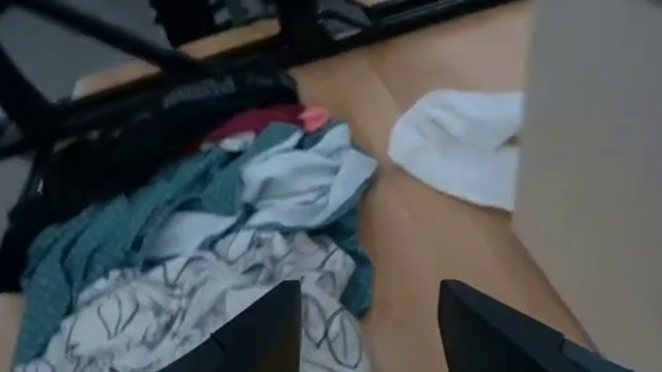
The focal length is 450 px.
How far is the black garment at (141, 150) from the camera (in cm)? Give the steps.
Physical span: about 27.7 cm
Edge pixels: (0, 247), (252, 75)
Apparent span = sqrt((252 - 0)^2 + (247 - 75)^2) = 305 px
Distance from the camera = focal length * physical span / apparent span = 450 * 27.7 / 305 = 40.9 cm
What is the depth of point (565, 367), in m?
0.064
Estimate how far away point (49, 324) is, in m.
0.311
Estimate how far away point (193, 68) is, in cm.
56.0
